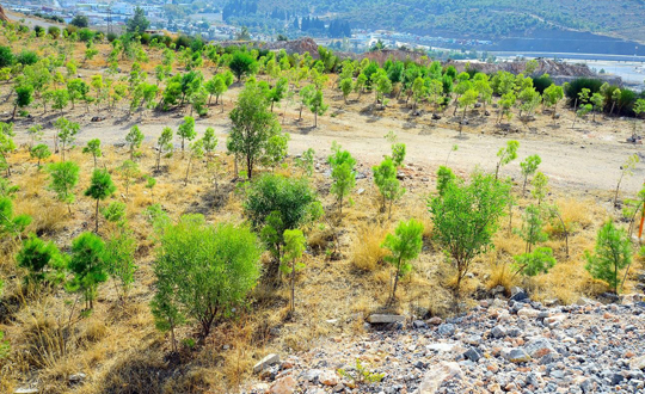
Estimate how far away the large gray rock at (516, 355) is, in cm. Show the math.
Endpoints: (503, 356), (530, 356)
True span ≈ 30.8 cm
Apparent span = 530 - 503 = 27 px
Focal length ≈ 450 px
Distance from the camera = focal length · true span / apparent span = 450 · 30.8 / 27 = 513.3 cm
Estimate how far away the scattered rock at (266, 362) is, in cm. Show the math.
Endpoints: (252, 368), (279, 356)
True span ≈ 38.9 cm
Apparent span = √((279 - 252)² + (368 - 356)²) = 30 px
Distance from the camera = focal length · true span / apparent span = 450 · 38.9 / 30 = 583.5 cm
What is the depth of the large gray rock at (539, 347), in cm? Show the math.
Endpoints: (524, 348), (553, 348)
True span ≈ 33.9 cm
Apparent span = 553 - 524 = 29 px
Distance from the camera = focal length · true span / apparent span = 450 · 33.9 / 29 = 526.0 cm
